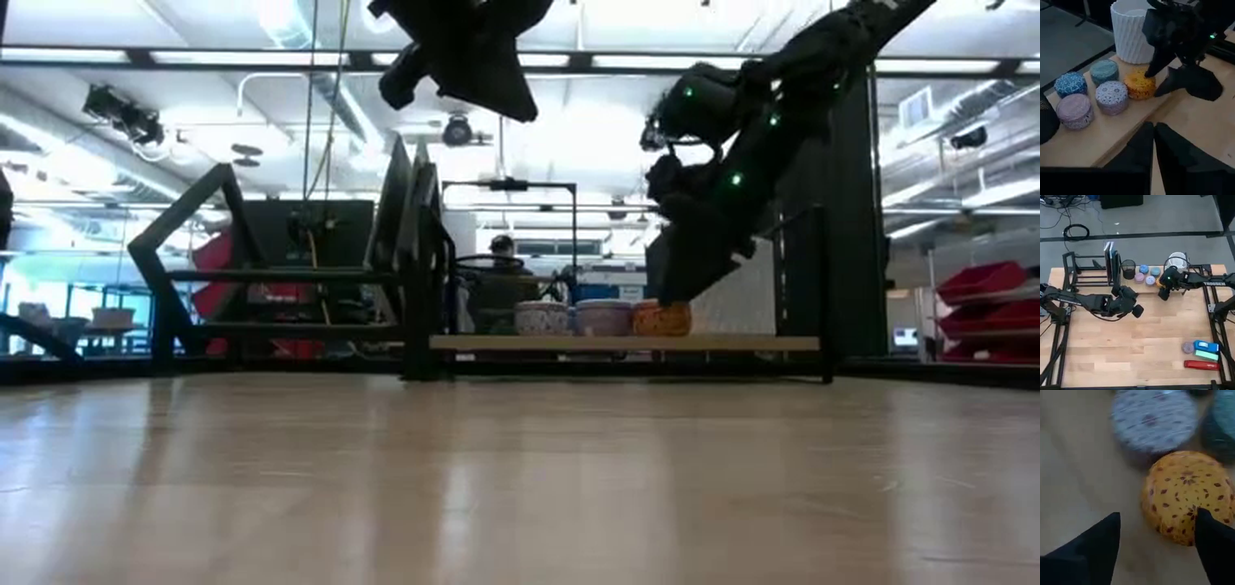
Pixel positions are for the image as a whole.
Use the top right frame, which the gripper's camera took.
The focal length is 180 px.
**Question:** Check whether the width of the blue patterned round tin seen at (1071, 84) is under 10 cm. True or false?
**Answer:** true

**Question:** Who's farther from the camera here, the white ribbed cylindrical pot seen at (1131, 32) or the lilac round tin seen at (1074, 110)? Answer in a sentence.
**Answer:** Of the white ribbed cylindrical pot seen at (1131, 32) and the lilac round tin seen at (1074, 110), the camera is farther from the white ribbed cylindrical pot.

**Question:** From the white ribbed cylindrical pot seen at (1131, 32), how far is the white patterned round tin seen at (1112, 96)? Answer in a sentence.
**Answer:** The distance from the white ribbed cylindrical pot seen at (1131, 32) to the white patterned round tin seen at (1112, 96) is 15.2 cm.

**Question:** distance camera the white patterned round tin seen at (1112, 96)
Answer in a sentence.
**Answer:** The white patterned round tin seen at (1112, 96) has a depth from the camera of 32.8 cm.

